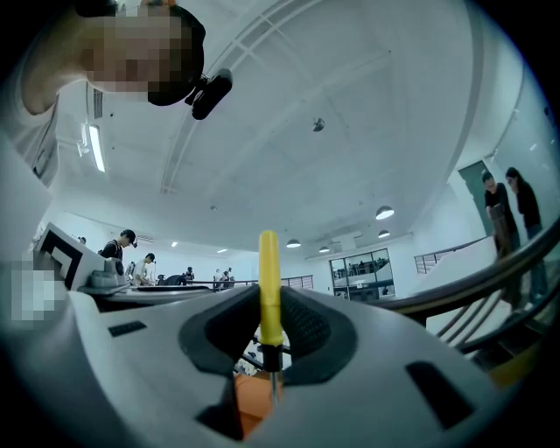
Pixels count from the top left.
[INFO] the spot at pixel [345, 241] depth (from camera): 587.1 cm
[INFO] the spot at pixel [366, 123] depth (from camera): 185.7 cm
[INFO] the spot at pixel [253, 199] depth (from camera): 394.7 cm
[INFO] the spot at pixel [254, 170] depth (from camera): 297.5 cm
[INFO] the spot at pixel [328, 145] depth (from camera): 238.7 cm
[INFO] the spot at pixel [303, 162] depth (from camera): 280.8 cm
